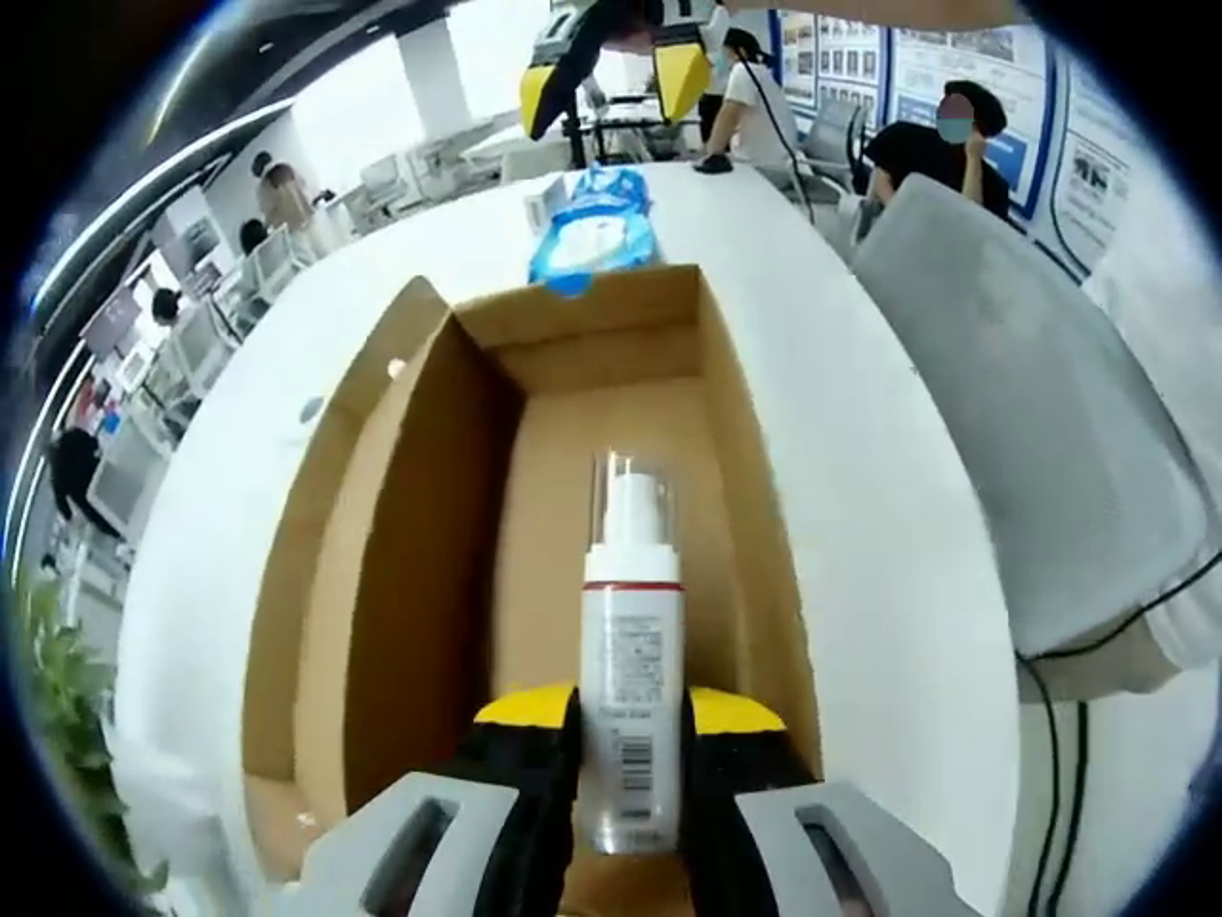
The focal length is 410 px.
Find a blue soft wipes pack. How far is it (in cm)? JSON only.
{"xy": [600, 234], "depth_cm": 34.0}
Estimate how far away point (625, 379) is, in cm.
27.6
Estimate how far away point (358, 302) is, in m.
0.460
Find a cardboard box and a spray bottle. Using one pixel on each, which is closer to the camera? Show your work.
Cardboard box: at (422, 593), depth ≈ 16.6 cm
Spray bottle: at (631, 686), depth ≈ 9.5 cm
Depths: 9.5 < 16.6
Closer: spray bottle
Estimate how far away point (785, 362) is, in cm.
28.6
